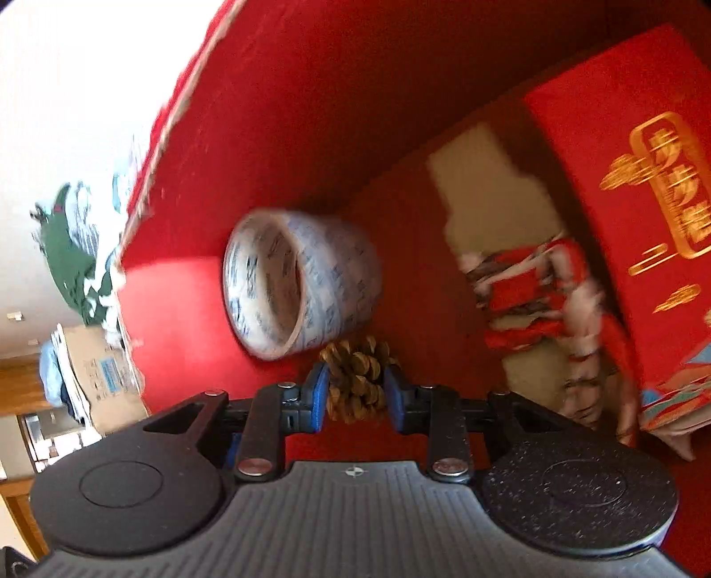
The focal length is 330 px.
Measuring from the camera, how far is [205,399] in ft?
0.282

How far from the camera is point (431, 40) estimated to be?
9.1 centimetres

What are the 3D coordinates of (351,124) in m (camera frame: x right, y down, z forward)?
(-0.002, -0.071, 0.132)

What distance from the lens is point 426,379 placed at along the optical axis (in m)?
0.182

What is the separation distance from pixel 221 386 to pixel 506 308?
0.177 m

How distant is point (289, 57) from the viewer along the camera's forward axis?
0.084 meters

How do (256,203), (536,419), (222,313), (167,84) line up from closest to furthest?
(536,419)
(256,203)
(222,313)
(167,84)

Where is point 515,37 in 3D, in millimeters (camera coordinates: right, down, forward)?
(63, -99, 91)

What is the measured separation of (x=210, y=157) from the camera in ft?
0.386

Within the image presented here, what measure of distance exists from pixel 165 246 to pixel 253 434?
0.491ft

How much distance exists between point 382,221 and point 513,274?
93 millimetres

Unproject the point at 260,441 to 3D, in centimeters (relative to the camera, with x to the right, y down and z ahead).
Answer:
(-2.1, 3.3, 6.5)

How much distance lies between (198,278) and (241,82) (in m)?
0.157

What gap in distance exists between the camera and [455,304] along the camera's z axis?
0.545 ft

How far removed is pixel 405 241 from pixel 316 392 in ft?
0.358

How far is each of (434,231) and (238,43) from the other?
0.428ft

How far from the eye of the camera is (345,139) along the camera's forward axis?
0.464 feet

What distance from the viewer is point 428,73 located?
0.109 meters

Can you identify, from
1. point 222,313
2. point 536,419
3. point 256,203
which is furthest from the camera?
point 222,313

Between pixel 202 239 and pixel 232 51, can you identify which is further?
pixel 202 239

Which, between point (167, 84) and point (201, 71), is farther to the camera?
point (167, 84)

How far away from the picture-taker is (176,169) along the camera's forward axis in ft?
0.373

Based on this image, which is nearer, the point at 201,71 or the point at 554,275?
the point at 201,71
